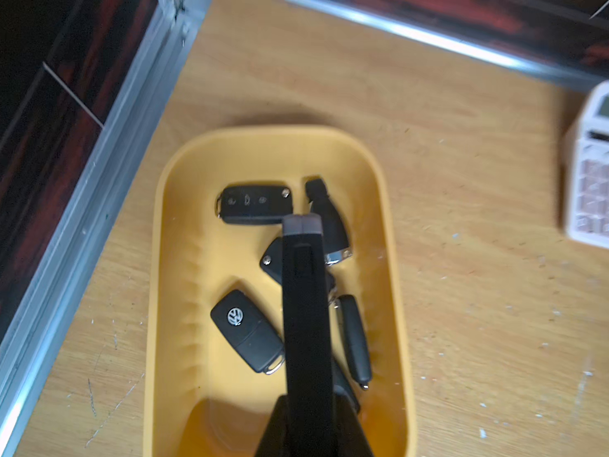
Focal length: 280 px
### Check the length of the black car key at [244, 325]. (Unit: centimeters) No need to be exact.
7 cm

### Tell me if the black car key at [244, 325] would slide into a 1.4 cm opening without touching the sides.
No

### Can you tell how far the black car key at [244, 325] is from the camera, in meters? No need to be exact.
0.22 m

